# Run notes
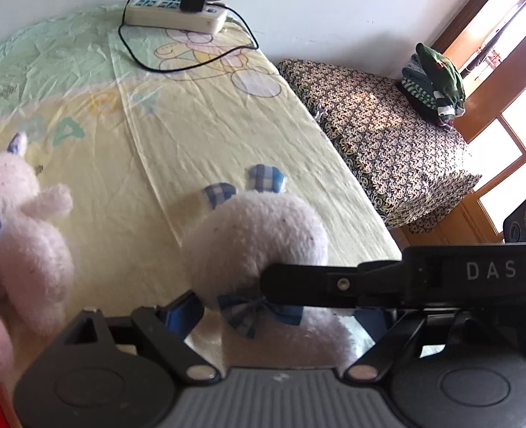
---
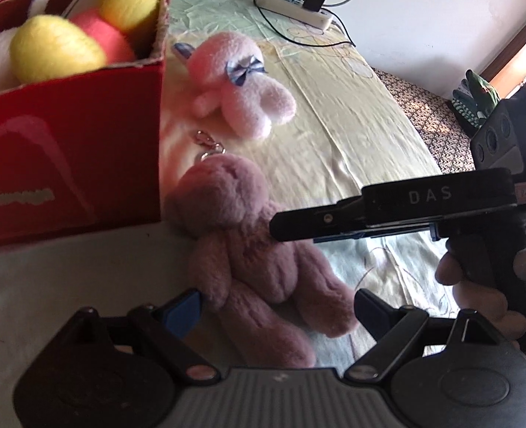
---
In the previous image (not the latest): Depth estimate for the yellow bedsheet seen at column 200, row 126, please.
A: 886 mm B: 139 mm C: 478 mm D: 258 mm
D: 258 mm
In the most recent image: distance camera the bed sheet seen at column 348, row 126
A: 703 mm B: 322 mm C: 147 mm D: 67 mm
B: 322 mm
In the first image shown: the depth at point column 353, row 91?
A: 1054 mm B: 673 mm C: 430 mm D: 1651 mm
B: 673 mm
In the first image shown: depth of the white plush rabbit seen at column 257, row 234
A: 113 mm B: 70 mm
A: 113 mm
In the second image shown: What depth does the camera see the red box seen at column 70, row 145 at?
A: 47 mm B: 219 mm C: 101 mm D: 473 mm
C: 101 mm
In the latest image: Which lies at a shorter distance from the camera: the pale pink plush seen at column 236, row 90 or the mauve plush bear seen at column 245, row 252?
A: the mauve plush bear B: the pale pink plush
A: the mauve plush bear
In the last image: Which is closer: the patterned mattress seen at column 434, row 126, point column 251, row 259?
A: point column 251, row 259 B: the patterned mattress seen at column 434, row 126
A: point column 251, row 259
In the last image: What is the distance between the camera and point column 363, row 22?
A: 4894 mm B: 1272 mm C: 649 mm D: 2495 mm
C: 649 mm
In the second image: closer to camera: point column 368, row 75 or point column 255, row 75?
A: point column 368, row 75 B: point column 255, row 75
B: point column 255, row 75
